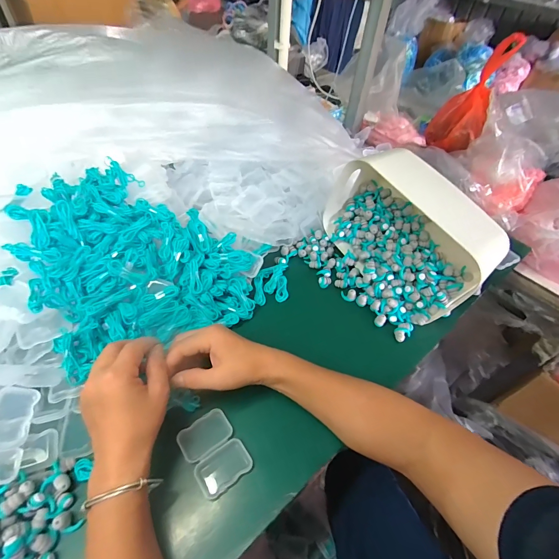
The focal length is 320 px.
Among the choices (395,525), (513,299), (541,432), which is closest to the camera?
(395,525)

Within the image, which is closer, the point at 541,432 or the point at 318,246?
the point at 318,246

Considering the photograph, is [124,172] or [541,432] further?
[541,432]

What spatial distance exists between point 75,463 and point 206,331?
7.47 inches

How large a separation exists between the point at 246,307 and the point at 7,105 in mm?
451

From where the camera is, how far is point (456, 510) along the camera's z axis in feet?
0.944

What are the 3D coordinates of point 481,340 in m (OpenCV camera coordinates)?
(0.574, 0.174, 0.918)

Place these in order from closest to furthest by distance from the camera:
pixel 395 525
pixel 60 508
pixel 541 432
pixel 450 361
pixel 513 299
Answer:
pixel 60 508, pixel 395 525, pixel 513 299, pixel 541 432, pixel 450 361

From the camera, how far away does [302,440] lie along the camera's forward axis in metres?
0.366

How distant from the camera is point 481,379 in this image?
890 millimetres

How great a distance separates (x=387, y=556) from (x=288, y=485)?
25.3cm

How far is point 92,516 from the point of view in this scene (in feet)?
0.863

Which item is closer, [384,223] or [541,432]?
[384,223]

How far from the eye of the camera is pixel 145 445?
0.283m

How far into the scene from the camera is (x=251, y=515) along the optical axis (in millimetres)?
326

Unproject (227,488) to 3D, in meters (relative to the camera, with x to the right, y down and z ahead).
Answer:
(-0.054, 0.216, 0.335)

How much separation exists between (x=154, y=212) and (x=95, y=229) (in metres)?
0.078

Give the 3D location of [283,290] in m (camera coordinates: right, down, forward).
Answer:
(0.006, 0.017, 0.507)

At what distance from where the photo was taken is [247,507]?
0.329 m

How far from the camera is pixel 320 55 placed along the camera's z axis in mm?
1324

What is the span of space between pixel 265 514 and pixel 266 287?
0.287 metres

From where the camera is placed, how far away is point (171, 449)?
1.144ft

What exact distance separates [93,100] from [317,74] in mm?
1206
